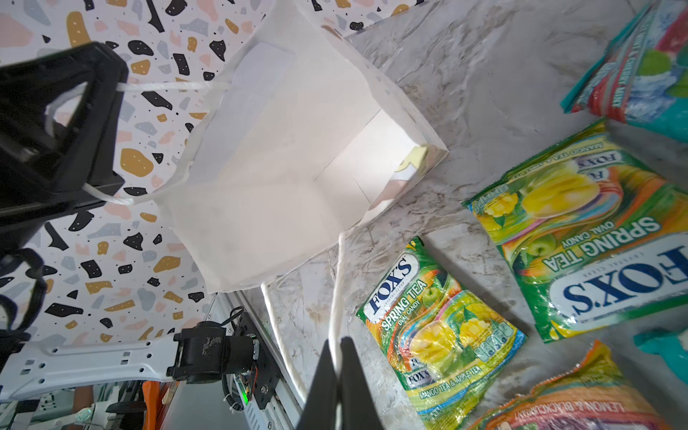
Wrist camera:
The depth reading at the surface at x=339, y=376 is 73 millimeters.
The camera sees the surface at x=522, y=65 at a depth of 310 millimeters.
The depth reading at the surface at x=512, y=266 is 231 millimeters.
